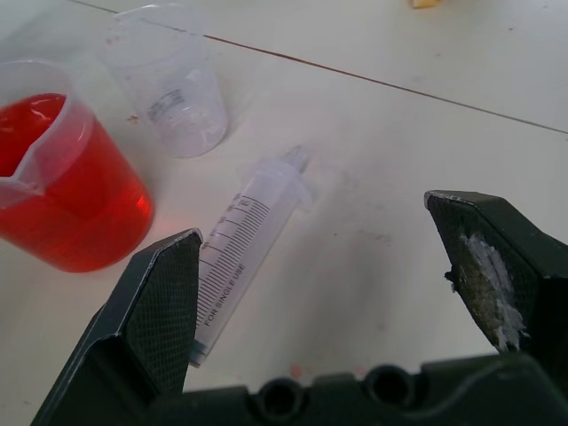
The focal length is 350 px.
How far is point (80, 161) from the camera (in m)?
0.165
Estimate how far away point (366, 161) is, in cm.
23.9
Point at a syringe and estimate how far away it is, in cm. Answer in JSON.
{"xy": [240, 253], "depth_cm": 19.9}
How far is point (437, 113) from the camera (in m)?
0.256
